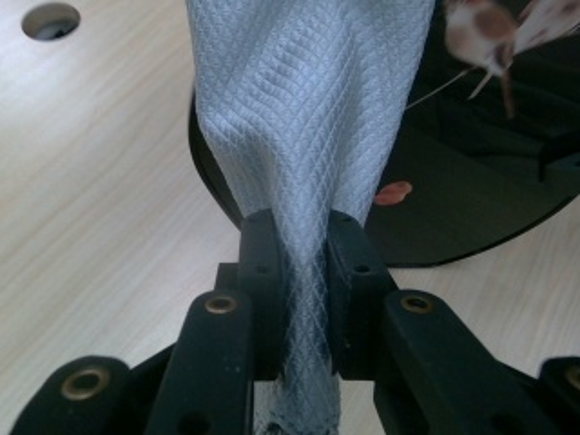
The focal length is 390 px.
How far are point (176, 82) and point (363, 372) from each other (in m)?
0.291

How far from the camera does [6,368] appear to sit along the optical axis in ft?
0.693

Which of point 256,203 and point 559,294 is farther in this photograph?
point 559,294

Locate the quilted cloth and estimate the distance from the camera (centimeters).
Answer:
(310, 116), 10.4 centimeters

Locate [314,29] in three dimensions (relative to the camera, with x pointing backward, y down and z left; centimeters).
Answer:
(-10.7, -5.1, -0.6)

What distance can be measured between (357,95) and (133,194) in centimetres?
19.8

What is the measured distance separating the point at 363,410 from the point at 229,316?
0.636 ft

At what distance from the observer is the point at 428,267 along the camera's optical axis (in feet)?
0.891

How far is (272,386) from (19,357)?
0.204 m

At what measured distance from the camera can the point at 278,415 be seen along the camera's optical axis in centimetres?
8.4

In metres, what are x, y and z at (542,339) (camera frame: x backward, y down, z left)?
(-0.260, 0.078, -0.159)

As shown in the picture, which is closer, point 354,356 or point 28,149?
point 354,356

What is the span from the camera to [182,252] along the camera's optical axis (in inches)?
10.00

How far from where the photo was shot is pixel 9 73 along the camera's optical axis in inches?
11.71

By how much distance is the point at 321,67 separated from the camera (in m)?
0.106

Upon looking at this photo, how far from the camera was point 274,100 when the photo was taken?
0.107 m

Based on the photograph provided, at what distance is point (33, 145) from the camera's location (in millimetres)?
273

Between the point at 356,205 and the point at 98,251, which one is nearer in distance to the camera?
the point at 356,205
